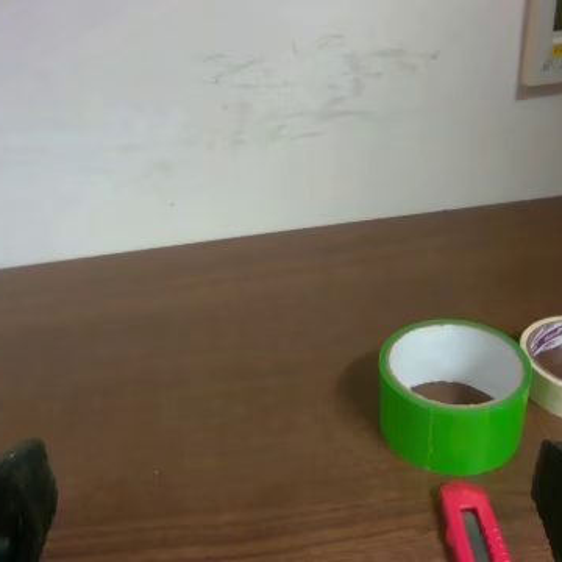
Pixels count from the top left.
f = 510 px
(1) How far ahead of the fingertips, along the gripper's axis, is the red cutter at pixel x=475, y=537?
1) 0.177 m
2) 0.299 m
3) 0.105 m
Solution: 3
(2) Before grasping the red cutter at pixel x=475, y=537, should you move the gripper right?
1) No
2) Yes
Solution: 2
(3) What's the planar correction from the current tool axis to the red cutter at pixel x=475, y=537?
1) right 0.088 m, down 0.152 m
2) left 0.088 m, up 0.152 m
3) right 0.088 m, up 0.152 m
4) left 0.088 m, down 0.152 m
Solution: 1
